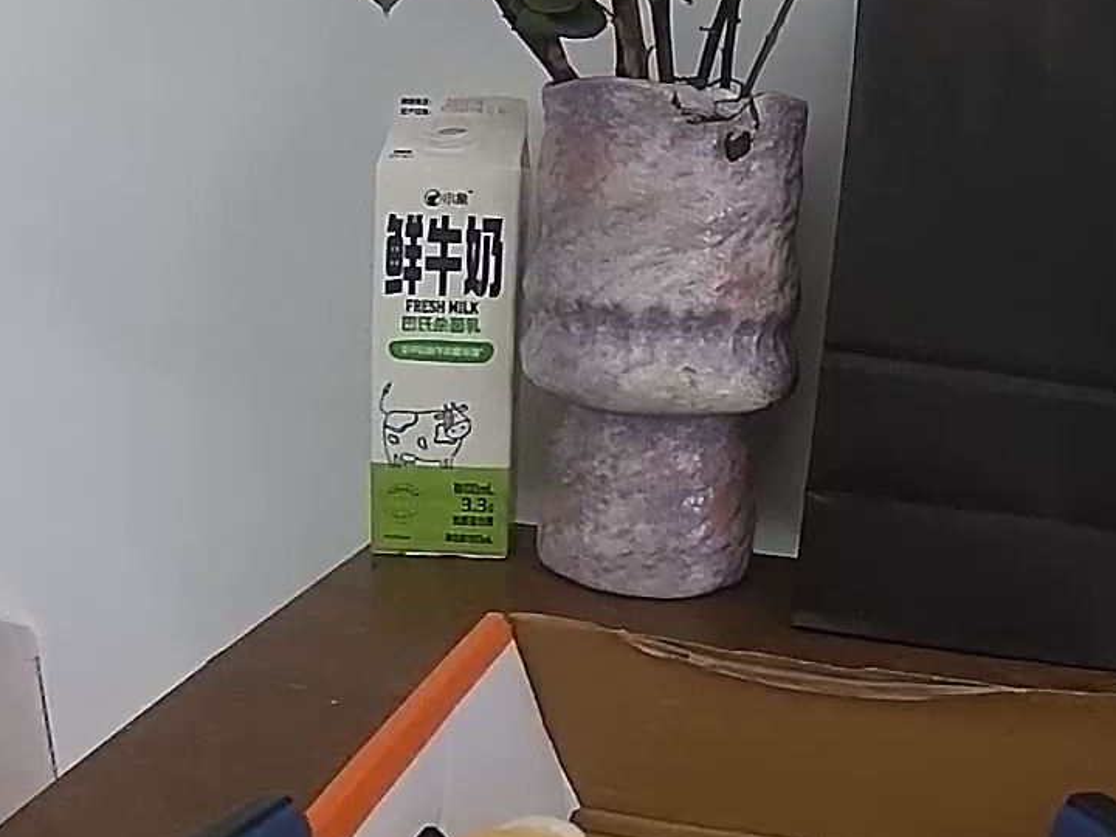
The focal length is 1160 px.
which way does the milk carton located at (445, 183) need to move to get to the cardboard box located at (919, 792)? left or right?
right
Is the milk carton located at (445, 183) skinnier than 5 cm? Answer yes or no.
no
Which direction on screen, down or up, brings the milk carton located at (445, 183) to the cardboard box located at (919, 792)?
down
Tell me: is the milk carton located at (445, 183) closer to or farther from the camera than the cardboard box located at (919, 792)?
farther
